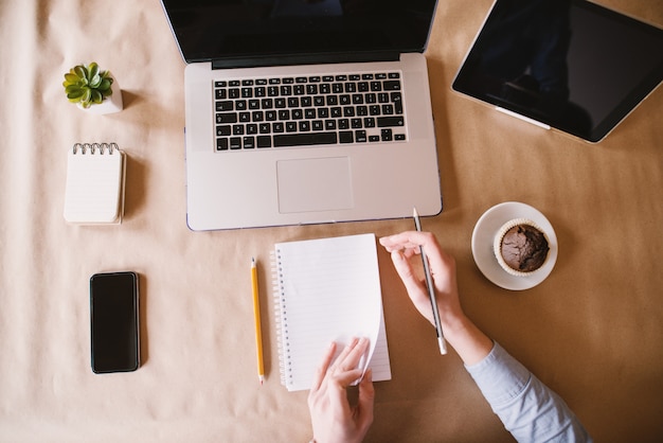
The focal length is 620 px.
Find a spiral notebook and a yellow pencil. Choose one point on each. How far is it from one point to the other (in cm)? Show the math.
Spiral notebook: at (327, 304), depth ~ 87.9 cm
Yellow pencil: at (257, 322), depth ~ 87.8 cm
Offset in the image plane ~ 10.2 cm
Depth offset = 87.9 - 87.8 = 0.1 cm
Total distance = sqrt(offset in the image plane**2 + depth offset**2) = sqrt(10.2**2 + 0.1**2) = 10.2 cm
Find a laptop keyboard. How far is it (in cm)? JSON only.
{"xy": [309, 110], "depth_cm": 90.1}
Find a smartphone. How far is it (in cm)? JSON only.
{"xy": [114, 322], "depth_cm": 87.8}
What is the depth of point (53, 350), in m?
0.883
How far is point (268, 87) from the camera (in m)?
0.903
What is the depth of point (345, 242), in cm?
89.4
